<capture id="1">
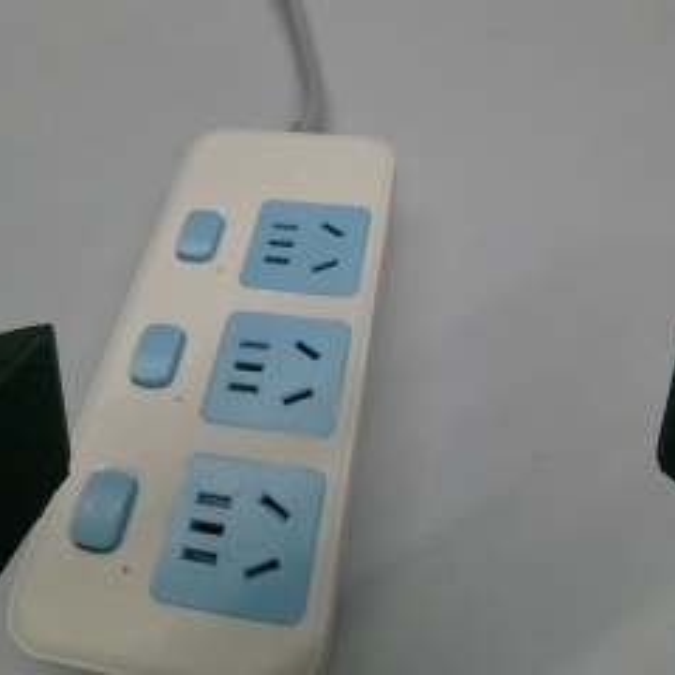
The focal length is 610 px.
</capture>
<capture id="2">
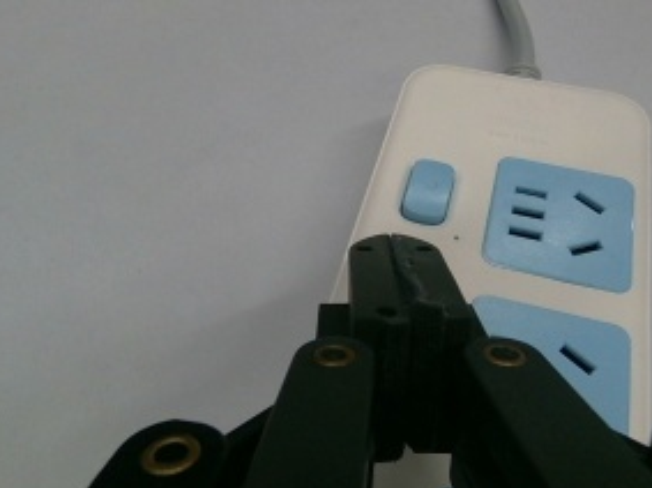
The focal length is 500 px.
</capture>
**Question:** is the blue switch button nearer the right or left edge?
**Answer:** right

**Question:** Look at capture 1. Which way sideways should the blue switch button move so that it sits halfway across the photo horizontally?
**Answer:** right

